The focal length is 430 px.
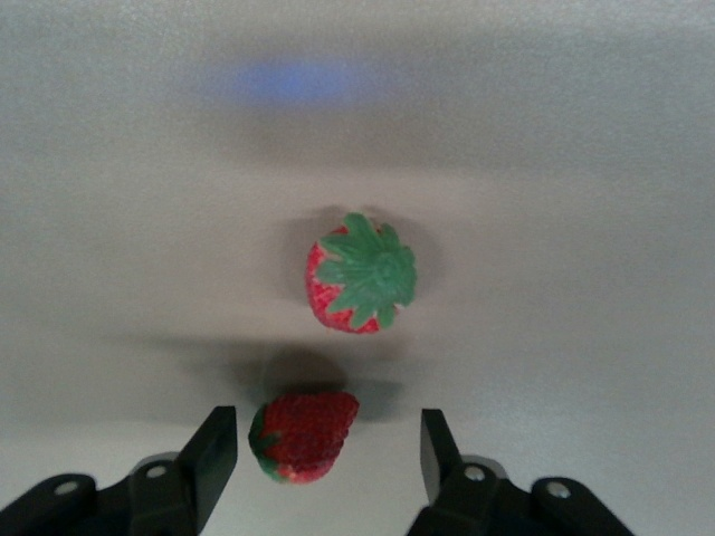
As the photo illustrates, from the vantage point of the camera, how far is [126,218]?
0.407ft

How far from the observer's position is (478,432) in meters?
0.176

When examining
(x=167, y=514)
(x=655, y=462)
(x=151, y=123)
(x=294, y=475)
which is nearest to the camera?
(x=167, y=514)

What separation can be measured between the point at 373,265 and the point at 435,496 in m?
0.071

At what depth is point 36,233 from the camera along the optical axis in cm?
12.4

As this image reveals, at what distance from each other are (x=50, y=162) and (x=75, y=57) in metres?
0.029

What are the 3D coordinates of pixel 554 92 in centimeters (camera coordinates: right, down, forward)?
(5.2, -4.7, 11.4)

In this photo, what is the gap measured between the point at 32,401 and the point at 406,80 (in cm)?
16.7

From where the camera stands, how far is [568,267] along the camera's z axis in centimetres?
14.1

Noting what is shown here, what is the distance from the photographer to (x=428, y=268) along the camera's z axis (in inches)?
5.45

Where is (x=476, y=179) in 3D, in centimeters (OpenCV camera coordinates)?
(3.4, -2.6, 12.5)

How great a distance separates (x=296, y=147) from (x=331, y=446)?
0.099m

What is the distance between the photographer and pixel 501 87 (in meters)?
0.113

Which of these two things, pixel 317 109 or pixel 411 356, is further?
pixel 411 356

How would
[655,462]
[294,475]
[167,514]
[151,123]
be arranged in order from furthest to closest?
[655,462] → [294,475] → [151,123] → [167,514]

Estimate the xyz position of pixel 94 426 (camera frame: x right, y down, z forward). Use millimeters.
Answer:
(-100, 59, 161)

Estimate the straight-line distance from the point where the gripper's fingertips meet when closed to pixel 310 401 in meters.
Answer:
0.019

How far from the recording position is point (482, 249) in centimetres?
13.6

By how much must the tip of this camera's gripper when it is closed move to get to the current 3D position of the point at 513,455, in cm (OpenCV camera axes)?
(7.6, 1.9, 1.9)

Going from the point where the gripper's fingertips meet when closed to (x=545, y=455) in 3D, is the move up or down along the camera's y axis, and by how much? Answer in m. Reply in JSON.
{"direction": "down", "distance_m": 0.020}

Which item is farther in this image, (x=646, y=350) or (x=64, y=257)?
(x=646, y=350)

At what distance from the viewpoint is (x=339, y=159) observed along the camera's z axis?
12.0 cm

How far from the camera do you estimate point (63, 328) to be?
0.460 ft

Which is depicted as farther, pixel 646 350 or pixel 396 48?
pixel 646 350

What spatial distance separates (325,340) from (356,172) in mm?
60

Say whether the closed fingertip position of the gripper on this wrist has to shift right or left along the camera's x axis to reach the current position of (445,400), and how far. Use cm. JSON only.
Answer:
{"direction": "right", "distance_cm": 4.3}

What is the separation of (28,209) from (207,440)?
0.275ft
